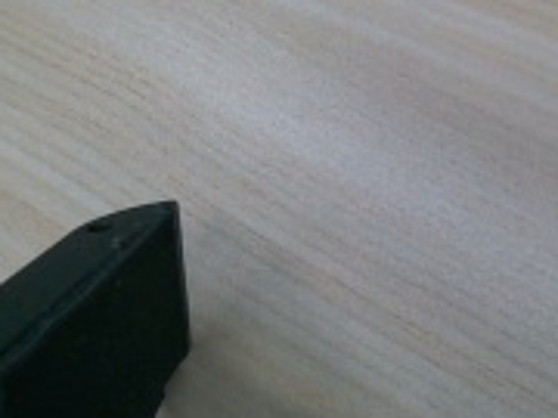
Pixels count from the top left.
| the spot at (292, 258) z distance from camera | 108 mm. |
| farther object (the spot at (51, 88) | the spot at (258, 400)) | The spot at (51, 88). |
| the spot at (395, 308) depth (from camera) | 101 mm. |
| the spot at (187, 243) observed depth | 112 mm. |
